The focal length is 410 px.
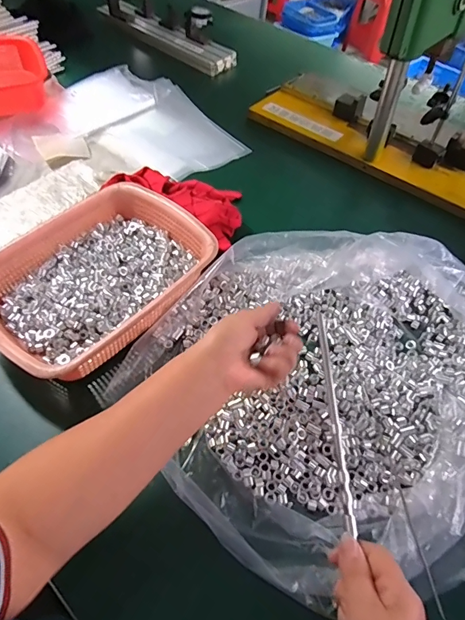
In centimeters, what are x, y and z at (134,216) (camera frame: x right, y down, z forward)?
(-15.5, -14.8, 64.4)

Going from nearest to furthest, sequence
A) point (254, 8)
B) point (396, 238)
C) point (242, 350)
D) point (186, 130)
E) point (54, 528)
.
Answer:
1. point (54, 528)
2. point (242, 350)
3. point (396, 238)
4. point (186, 130)
5. point (254, 8)

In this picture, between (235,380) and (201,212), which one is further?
(201,212)

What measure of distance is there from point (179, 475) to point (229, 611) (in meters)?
0.127

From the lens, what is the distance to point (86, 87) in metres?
0.872

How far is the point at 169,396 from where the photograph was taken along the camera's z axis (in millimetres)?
382

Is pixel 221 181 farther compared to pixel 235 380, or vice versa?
pixel 221 181

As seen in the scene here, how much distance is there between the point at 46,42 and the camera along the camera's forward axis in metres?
1.007

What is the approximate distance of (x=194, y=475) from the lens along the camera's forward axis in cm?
45.0

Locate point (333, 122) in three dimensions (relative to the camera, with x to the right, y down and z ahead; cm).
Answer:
(21.3, -39.3, 85.1)

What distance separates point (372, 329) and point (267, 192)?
57.6 cm

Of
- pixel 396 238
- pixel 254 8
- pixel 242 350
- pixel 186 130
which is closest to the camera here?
pixel 242 350

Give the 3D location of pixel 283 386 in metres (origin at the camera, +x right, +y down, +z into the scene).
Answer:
(0.063, 0.094, 0.507)

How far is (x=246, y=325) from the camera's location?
418 mm

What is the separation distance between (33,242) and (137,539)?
39.8 centimetres

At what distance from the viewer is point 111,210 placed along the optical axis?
628mm

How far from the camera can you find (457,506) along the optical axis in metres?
0.405

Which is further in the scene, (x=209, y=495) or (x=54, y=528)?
(x=209, y=495)

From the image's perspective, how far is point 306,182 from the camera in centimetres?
98.8

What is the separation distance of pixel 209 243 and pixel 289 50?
0.778 m

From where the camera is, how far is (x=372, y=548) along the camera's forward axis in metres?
0.361

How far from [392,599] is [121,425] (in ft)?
0.843

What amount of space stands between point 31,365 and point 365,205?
69.7 cm
